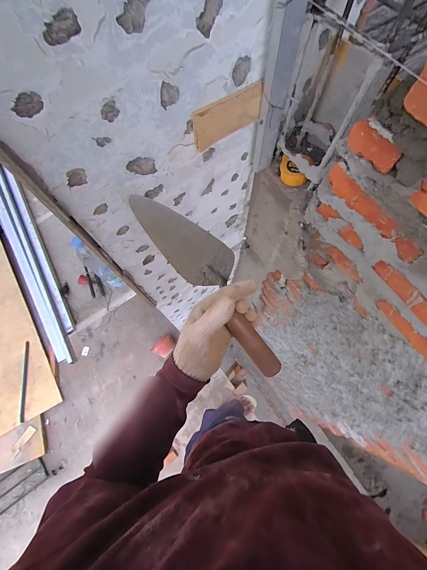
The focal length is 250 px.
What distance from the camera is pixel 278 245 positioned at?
2.327 feet

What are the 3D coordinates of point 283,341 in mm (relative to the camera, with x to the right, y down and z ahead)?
(333, 267, 1200)

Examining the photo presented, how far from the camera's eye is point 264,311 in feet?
3.96

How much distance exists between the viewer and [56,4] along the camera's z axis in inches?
8.55

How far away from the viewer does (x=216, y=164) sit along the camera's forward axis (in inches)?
19.90

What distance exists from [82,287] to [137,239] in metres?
0.61

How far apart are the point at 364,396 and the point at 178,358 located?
753 millimetres

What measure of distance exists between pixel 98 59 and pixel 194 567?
0.44m

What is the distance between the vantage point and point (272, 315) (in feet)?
3.79

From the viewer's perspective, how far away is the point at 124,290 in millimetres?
1036

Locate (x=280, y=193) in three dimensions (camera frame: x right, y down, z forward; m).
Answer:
(0.149, -0.203, 0.564)

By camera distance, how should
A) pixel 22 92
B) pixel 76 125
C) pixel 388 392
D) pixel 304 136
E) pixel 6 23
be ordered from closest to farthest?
pixel 6 23 < pixel 22 92 < pixel 76 125 < pixel 304 136 < pixel 388 392

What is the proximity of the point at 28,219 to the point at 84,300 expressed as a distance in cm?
49.5

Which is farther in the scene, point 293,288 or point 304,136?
point 293,288

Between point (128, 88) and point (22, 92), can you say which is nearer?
point (22, 92)

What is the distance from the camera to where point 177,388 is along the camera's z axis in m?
0.32

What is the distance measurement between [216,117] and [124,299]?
830 mm

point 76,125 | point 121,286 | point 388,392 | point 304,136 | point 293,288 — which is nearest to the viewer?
point 76,125

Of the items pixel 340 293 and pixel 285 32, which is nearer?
pixel 285 32

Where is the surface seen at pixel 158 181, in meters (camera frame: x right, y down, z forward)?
(-0.099, -0.185, 0.452)

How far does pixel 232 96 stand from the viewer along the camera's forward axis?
0.39m

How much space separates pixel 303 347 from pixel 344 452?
74.11 inches

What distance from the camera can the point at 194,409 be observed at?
1.27 metres
